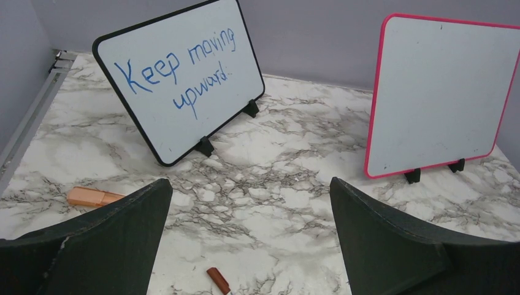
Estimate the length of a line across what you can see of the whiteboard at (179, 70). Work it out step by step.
True size ≈ 20.2 cm
Endpoints: (162, 16), (202, 137)
Size in pixels = √((202 - 162)² + (137 - 16)²) = 127 px
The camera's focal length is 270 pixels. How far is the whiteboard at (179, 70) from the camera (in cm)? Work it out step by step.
Distance = focal length · true size / size in pixels = 270 · 20.2 / 127 = 42.9 cm
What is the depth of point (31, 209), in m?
0.372
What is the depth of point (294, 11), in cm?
58.1
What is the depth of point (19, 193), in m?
0.381
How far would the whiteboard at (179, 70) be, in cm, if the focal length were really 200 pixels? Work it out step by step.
Distance = focal length · true size / size in pixels = 200 · 20.2 / 127 = 31.8 cm
